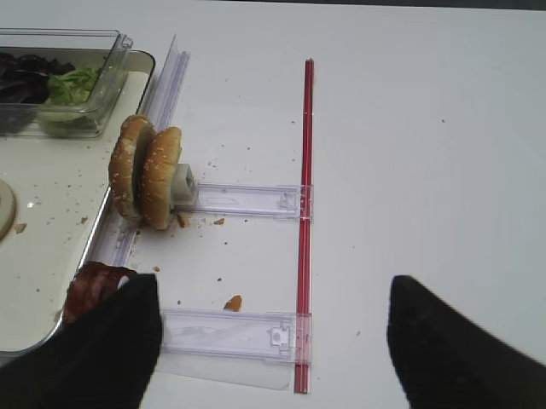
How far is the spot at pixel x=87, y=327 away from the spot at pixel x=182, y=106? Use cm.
43.4 centimetres
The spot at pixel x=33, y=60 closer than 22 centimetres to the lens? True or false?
false
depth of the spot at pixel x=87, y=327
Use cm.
8.8 centimetres
